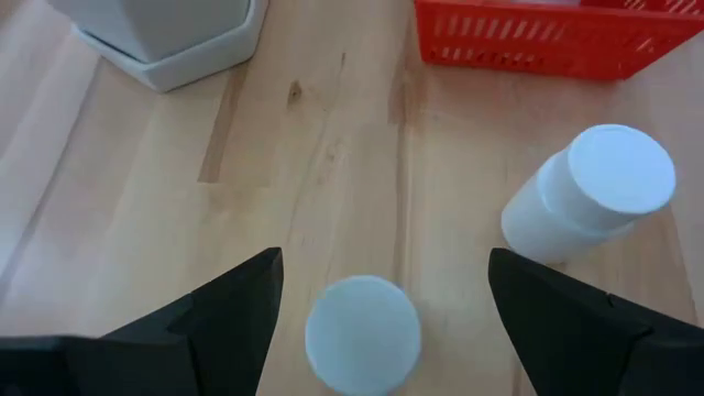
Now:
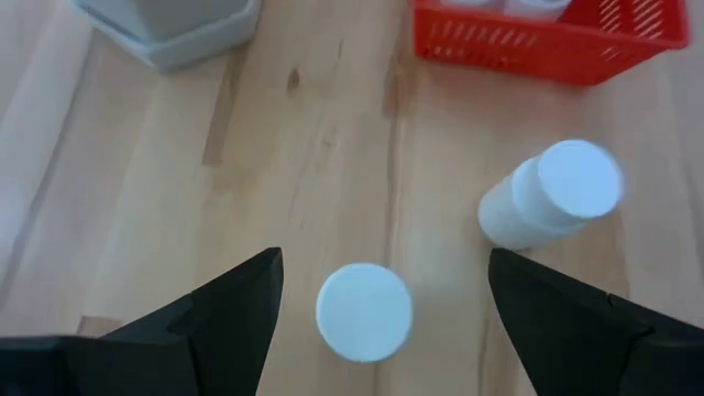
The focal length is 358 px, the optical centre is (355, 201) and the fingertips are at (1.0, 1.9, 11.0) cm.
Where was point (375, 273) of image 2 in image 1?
[375, 285]
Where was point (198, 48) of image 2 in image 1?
[197, 65]
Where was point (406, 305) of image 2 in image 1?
[411, 323]
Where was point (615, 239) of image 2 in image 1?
[670, 249]
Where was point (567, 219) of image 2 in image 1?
[609, 217]
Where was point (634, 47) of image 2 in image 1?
[667, 27]
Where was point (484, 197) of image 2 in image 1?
[507, 205]
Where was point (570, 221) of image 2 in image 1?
[614, 221]
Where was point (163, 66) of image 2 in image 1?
[162, 85]
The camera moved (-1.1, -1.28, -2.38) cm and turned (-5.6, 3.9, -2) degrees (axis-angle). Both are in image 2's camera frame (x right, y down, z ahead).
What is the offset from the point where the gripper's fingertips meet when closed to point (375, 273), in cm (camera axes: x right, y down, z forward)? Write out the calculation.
In image 1: (375, 285)
Lens distortion: small
Corrected for the turn = (375, 285) rotated by (5.6, -3.9, 2) degrees = (348, 249)
Disparity in x = 348 - 375 = -27 px
Pixels from centre = 348 - 355 = -7 px
Depth = (focal length * move right - pixels from centre * move ahead) / disparity = (358 * (-1.1) - (-7) * (-2.38)) / (-27) = (-393.8 - 16.66) / (-27) = -410.46 / (-27) = 15.2 cm
Right of the camera = (x - centre x) * depth / focal length = (375 - 355) * 15.2 / 358 = 0.8 cm
Down from the camera = (y - centre y) * depth / focal length = (273 - 201) * 15.2 / 358 = 3.1 cm
Offset = (right, down, depth) - fingertips = (0.8, 3.1, 15.2) - (1.0, 1.9, 11.0) = (-0.2, 1.2, 4.2) cm
Between the fingers? no
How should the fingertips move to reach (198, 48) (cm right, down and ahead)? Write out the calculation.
In image 1: (197, 65)
Lens distortion: small
Corrected for the turn = (197, 65) rotated by (5.6, -3.9, 2) degrees = (165, 11)
Disparity in y = 11 - 48 = -37 px
Pixels from centre = 11 - 201 = -190 px
Depth = (focal length * move down - pixels from centre * move ahead) / disparity = (358 * (-1.28) - (-190) * (-2.38)) / (-37) = (-458.24 - 452.2) / (-37) = -910.44 / (-37) = 24.6 cm
Right of the camera = (x - centre x) * depth / focal length = (198 - 355) * 24.6 / 358 = -10.8 cm
Down from the camera = (y - centre y) * depth / focal length = (48 - 201) * 24.6 / 358 = -10.5 cm
Offset = (right, down, depth) - fingertips = (-10.8, -10.5, 24.6) - (1.0, 1.9, 11.0) = (-11.8, -12.4, 13.6) cm
Between the fingers? no
